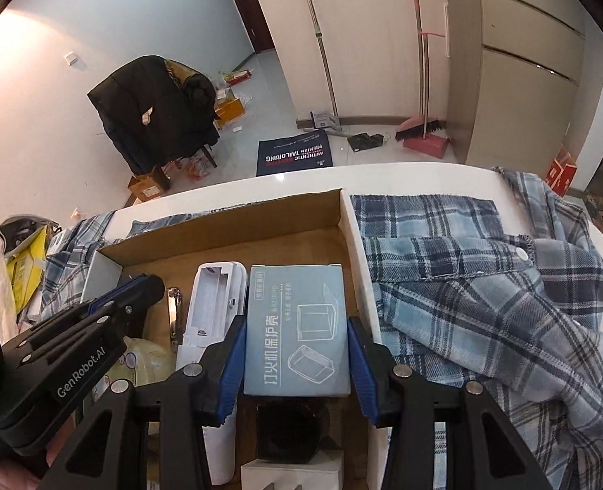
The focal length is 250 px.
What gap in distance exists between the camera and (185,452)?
4.1cm

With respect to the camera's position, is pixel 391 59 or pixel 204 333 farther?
pixel 391 59

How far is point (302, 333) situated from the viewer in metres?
0.109

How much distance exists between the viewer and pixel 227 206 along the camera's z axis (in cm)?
23.9

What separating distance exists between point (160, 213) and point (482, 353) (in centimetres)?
32.9

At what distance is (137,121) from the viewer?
100.3 centimetres

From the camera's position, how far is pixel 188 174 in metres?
1.554

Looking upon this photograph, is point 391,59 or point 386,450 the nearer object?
point 386,450

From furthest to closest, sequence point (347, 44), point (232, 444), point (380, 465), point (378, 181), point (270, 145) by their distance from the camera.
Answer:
point (270, 145) > point (347, 44) > point (378, 181) > point (232, 444) > point (380, 465)

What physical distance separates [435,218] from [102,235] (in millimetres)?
398

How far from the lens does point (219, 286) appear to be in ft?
0.489

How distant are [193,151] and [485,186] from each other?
4.666 ft

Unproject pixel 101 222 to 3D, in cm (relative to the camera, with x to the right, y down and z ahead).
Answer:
(-30.6, -4.0, 30.0)

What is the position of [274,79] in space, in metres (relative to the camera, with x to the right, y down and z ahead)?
(-0.273, -1.739, 2.246)

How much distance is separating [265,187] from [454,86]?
4.305ft

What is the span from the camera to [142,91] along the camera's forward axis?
89.6 centimetres

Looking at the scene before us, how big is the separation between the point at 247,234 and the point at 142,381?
4.99 inches

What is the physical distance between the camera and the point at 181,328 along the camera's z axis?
0.548 ft

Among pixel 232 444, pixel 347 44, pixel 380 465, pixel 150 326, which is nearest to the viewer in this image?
pixel 380 465

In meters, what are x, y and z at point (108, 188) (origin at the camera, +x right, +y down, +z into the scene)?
(-1.374, -0.427, 1.400)

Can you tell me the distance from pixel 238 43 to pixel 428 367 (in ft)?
13.315

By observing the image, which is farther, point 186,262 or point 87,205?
point 87,205

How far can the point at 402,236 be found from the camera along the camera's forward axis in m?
0.174
